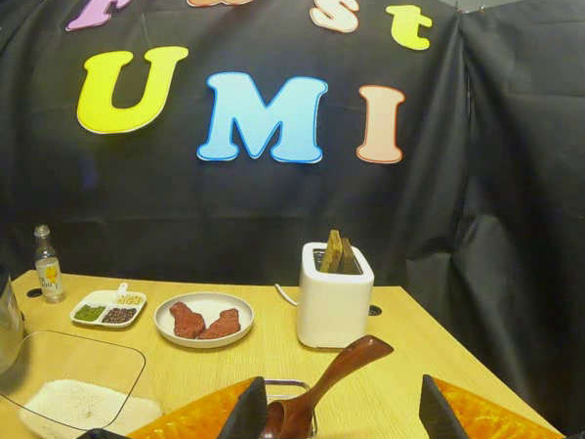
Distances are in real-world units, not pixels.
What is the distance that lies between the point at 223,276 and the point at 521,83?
3.771 ft

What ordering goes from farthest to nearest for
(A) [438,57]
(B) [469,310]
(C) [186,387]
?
1. (A) [438,57]
2. (B) [469,310]
3. (C) [186,387]

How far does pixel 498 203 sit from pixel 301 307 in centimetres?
72.0

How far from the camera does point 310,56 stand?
0.867m

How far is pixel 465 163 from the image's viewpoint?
3.079ft

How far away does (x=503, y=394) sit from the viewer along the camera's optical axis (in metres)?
0.334

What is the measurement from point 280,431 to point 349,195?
2.639 feet

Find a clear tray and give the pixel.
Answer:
[65,388]

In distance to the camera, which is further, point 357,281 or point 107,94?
point 107,94

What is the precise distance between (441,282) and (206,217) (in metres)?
0.786

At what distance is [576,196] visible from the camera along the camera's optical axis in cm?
53.4

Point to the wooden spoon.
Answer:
[322, 388]

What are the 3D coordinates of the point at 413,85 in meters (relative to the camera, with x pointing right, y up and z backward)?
(0.388, 0.535, -0.932)

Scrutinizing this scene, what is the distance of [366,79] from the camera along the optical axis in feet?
2.979

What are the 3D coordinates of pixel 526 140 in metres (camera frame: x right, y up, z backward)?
(0.652, 0.285, -0.692)

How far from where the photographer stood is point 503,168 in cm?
79.5

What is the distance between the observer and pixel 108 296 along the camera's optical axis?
24.98 inches

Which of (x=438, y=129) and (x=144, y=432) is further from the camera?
(x=438, y=129)

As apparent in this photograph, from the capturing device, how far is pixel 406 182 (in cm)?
98.7
